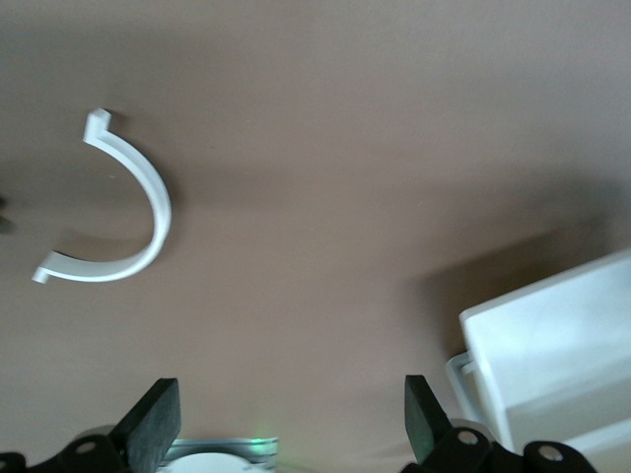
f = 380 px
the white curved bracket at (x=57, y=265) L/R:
Left
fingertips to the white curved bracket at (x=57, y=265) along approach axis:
0.221 m
